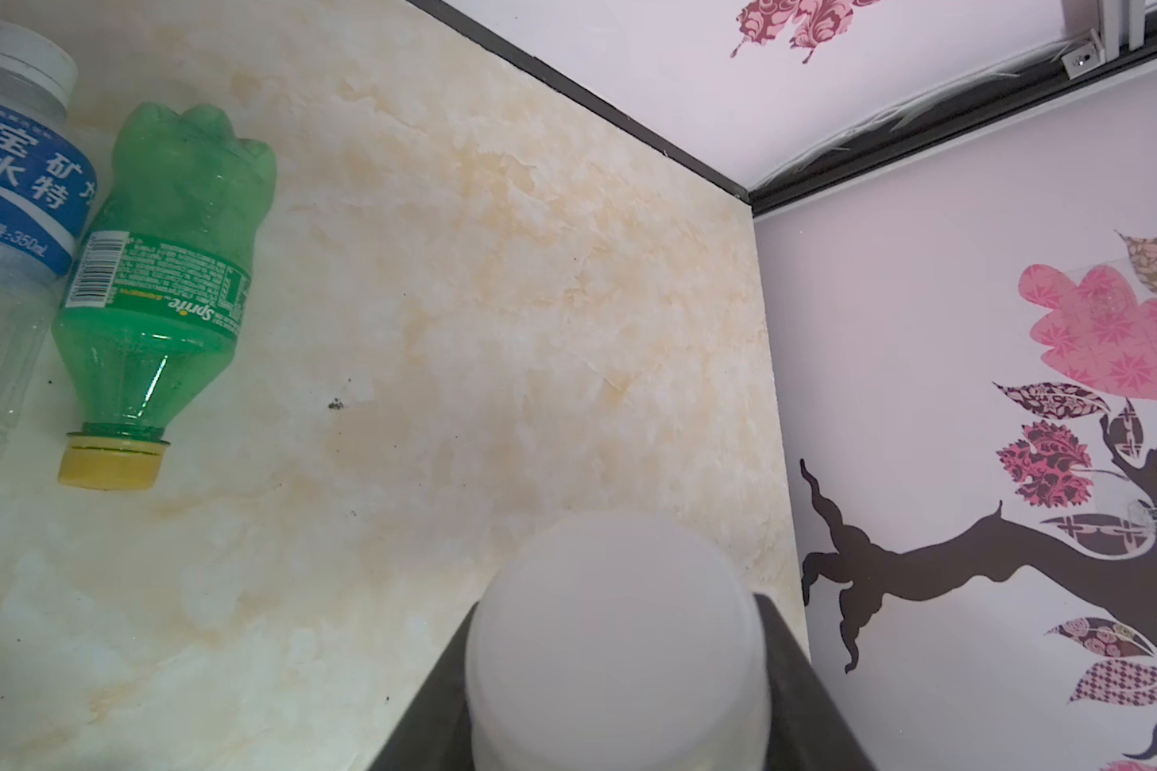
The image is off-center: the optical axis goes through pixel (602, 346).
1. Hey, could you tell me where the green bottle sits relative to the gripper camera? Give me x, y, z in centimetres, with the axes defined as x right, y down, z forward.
(-18.7, -0.2, 21.3)
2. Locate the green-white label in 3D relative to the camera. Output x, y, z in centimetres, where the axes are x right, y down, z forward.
(-19.0, -2.0, 21.4)
